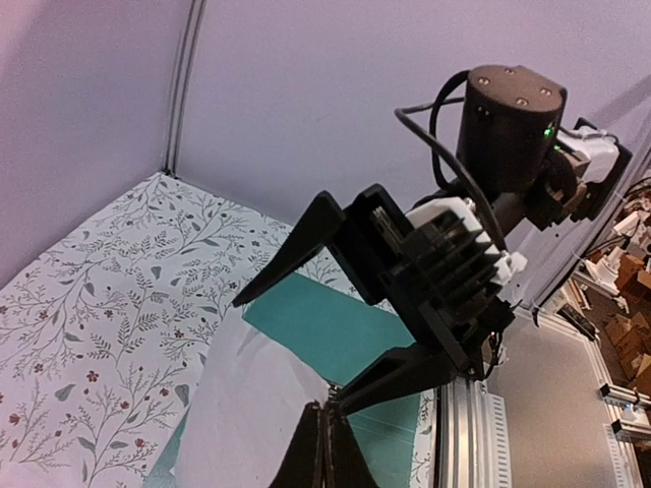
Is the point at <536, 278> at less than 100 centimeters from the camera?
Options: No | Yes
Yes
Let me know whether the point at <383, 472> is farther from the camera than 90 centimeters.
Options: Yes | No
No
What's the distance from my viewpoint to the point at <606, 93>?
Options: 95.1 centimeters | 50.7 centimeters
50.7 centimeters
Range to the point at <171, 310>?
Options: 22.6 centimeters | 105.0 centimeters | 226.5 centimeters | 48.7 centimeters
48.7 centimeters
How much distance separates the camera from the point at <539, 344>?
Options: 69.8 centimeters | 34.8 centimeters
69.8 centimeters
